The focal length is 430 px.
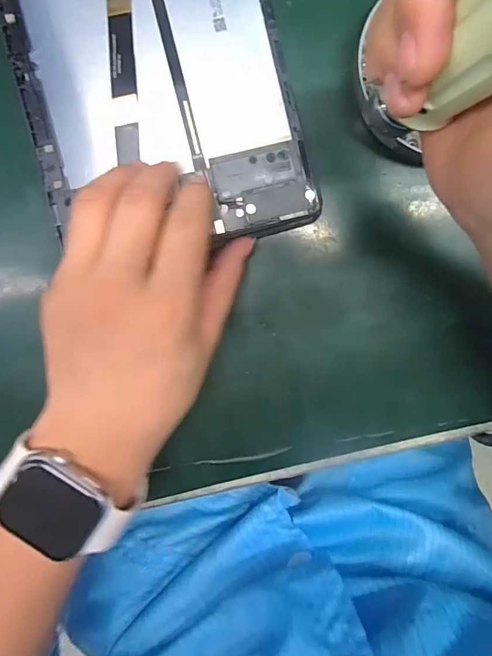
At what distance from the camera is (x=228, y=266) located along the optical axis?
24.8cm

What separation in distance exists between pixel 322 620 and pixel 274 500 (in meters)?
0.081

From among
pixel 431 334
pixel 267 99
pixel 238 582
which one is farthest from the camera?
pixel 238 582

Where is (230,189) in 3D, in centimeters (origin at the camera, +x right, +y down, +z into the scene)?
(-0.9, -8.1, 24.1)

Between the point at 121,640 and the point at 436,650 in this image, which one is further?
the point at 121,640

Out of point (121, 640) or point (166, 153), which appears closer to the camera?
point (166, 153)

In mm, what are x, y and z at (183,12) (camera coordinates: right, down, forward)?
(-36, -181, 225)

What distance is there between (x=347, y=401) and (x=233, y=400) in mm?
75

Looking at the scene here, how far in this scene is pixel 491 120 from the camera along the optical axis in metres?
0.132

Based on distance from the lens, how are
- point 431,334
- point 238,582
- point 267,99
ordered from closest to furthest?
point 267,99, point 431,334, point 238,582

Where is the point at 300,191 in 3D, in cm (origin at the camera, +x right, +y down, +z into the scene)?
(3.2, -8.1, 24.2)

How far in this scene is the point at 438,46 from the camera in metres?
0.109

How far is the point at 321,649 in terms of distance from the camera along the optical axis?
0.255 metres

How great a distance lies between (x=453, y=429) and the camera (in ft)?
0.956

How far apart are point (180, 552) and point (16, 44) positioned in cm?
35.7

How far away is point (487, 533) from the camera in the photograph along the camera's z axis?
42.2 centimetres

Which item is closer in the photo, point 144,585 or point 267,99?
point 267,99

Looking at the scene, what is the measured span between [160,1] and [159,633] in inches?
16.14

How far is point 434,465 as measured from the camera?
16.37 inches

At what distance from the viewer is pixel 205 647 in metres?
0.303

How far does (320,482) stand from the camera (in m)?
0.375

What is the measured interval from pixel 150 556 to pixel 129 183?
278 mm

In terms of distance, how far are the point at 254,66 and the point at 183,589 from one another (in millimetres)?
357
